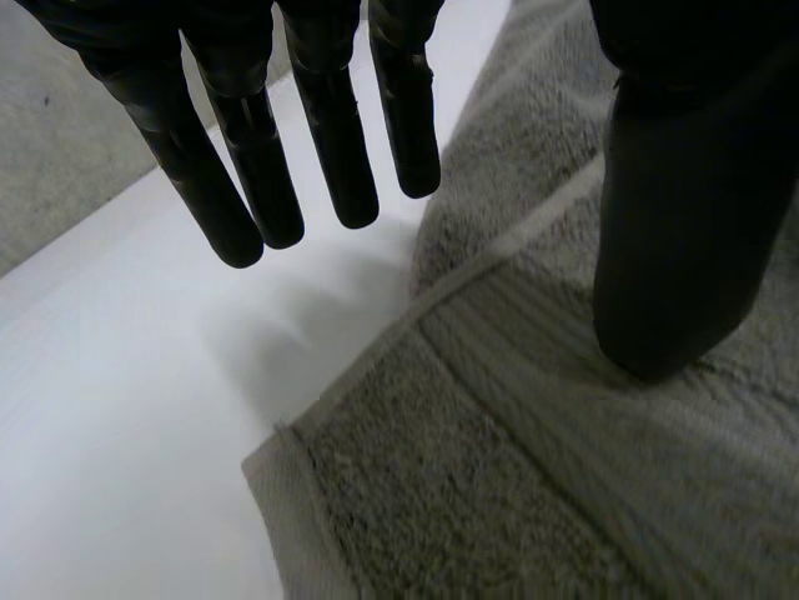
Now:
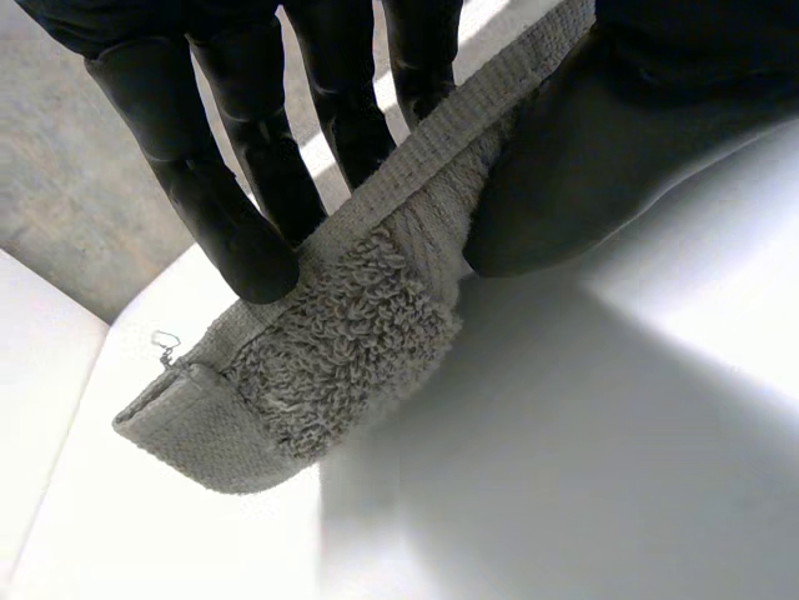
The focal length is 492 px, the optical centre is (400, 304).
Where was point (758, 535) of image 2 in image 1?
out of view
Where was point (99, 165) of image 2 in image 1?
out of view
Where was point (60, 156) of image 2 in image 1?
out of view
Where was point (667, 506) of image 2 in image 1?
out of view
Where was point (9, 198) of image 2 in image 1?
out of view
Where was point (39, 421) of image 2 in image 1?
out of view
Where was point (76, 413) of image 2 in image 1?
out of view
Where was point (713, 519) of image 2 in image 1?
out of view
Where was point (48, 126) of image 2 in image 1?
out of view
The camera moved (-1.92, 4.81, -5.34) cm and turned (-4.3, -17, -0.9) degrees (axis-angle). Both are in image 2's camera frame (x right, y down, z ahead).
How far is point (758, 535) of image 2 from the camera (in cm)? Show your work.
Same point in image 1: out of view, so can't triangulate
Depth ≈ 11.9 cm
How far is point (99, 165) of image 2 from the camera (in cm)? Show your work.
Same point in image 1: out of view, so can't triangulate
Depth ≈ 55.6 cm
